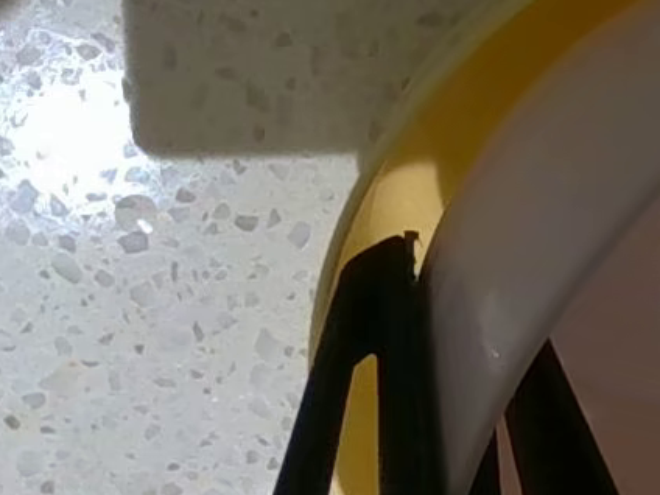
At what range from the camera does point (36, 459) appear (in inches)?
7.23

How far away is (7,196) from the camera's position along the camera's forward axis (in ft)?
0.538

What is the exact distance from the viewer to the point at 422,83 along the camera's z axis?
0.502ft

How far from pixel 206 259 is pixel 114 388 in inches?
1.18

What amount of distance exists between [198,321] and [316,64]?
4.8cm

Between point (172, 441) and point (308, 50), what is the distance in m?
0.075

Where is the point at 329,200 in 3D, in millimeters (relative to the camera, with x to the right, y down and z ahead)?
(0, -8, 168)

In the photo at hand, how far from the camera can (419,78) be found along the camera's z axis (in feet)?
0.513

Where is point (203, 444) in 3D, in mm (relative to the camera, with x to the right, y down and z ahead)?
(-23, 36, 185)

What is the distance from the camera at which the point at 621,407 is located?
0.527 ft

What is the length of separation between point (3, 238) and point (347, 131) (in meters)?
0.059

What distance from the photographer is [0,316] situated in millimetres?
172

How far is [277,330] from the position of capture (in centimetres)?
17.7

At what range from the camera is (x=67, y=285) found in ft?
0.559

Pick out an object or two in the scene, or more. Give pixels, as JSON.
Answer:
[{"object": "yellow bowl", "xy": [502, 42]}]
